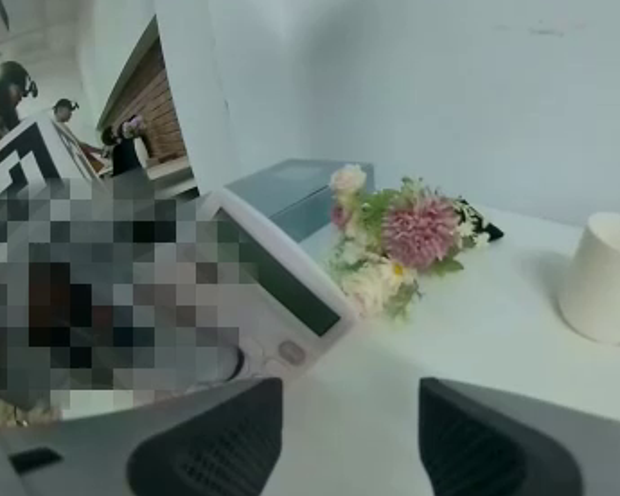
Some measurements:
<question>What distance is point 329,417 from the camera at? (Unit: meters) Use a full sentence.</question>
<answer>Looking through the camera, point 329,417 is about 0.182 m away.</answer>
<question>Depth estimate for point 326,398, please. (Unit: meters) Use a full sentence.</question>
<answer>Relative to the camera, point 326,398 sits at a depth of 0.196 m.</answer>
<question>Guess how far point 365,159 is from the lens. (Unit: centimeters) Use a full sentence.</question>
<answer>The distance from the camera to point 365,159 is 59.6 cm.</answer>
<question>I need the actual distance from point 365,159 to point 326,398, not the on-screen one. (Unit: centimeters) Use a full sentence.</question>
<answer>Taking depth into account, point 365,159 and point 326,398 are 52.7 cm apart.</answer>
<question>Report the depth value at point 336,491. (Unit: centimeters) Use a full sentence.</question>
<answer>Point 336,491 sits 13.7 cm from the camera.</answer>
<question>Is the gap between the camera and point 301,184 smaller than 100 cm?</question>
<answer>yes</answer>
